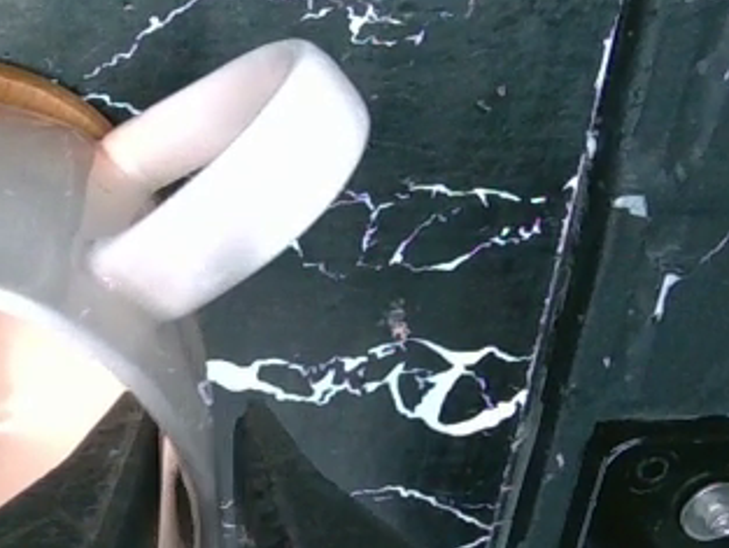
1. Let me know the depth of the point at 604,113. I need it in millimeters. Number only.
216
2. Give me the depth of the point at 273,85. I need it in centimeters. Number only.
12.5
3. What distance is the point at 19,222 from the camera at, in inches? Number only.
4.5
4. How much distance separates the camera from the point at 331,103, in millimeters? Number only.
114
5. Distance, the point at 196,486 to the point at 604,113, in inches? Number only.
5.4
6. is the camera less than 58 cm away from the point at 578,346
yes
